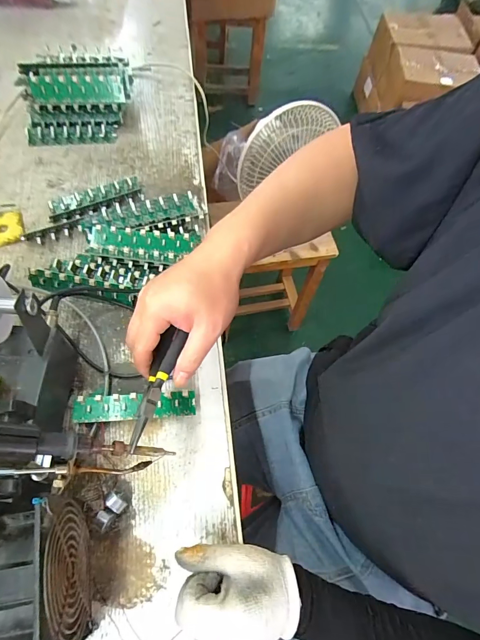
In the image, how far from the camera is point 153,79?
71.2cm

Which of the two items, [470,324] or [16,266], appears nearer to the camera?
[470,324]

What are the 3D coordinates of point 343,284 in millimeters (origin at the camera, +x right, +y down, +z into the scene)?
(323, -79, 1196)

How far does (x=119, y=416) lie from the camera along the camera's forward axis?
0.368m

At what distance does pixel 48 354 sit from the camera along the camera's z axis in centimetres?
34.5

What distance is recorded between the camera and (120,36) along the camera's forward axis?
2.496ft

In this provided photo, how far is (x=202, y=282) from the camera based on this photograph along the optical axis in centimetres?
30.3

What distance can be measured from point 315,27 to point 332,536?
2.540 m

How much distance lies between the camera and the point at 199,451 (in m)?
0.368

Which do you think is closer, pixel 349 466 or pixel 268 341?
pixel 349 466

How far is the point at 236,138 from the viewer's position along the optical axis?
126.4 cm

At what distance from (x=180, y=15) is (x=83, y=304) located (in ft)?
2.105

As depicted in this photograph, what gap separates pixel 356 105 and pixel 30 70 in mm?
1757

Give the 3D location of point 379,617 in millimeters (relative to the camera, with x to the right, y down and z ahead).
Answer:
(129, 278, 276)

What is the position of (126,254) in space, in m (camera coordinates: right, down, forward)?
(-0.152, -0.073, 0.480)

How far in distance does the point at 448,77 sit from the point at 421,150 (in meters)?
1.448

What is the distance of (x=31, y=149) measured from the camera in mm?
598

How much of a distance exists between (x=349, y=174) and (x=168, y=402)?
0.969ft

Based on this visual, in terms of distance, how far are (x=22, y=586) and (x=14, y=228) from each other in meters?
0.466

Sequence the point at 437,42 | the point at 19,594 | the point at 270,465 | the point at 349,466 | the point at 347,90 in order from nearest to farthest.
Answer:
the point at 19,594 → the point at 349,466 → the point at 270,465 → the point at 437,42 → the point at 347,90

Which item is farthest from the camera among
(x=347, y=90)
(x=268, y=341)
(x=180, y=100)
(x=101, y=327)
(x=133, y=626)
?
(x=347, y=90)

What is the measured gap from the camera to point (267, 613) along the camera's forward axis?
0.235 meters

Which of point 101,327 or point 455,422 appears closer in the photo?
point 455,422
